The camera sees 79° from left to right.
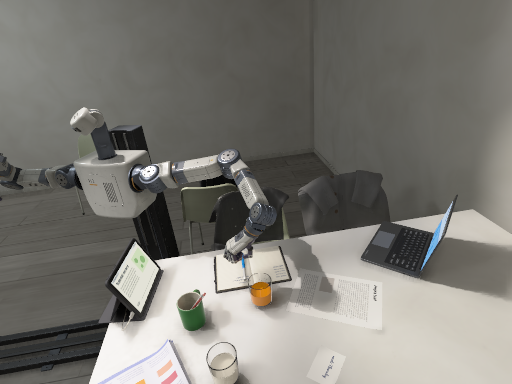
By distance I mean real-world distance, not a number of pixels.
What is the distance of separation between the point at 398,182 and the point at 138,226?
6.023ft

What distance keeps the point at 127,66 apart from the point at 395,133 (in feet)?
9.826

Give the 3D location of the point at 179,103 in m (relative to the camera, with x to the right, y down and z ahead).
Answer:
(-0.943, -1.091, 3.844)

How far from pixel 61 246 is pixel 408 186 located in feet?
9.749

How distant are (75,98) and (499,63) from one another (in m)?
3.958

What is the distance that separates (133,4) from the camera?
3.332m

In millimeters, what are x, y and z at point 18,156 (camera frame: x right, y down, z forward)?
(-2936, -439, 3856)

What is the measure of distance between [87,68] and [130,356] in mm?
3564

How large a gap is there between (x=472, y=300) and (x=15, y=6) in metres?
4.462

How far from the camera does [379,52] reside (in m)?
2.328

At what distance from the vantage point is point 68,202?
3657mm

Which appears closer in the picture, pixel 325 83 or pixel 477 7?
pixel 477 7

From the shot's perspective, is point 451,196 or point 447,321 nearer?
point 447,321

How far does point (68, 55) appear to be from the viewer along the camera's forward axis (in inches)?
136.06

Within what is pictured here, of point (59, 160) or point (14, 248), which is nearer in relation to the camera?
point (14, 248)

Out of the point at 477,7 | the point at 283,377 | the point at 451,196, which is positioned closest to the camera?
the point at 283,377

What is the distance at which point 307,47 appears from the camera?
3764 mm

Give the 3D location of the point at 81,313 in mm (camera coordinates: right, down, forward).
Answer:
(-1174, 817, 2099)

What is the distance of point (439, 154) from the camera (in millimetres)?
1841

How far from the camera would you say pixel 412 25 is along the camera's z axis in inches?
75.29

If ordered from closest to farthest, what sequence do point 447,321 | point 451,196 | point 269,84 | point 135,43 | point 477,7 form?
point 447,321
point 477,7
point 451,196
point 135,43
point 269,84

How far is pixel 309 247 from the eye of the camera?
132.1cm

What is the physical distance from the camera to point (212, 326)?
3.306ft
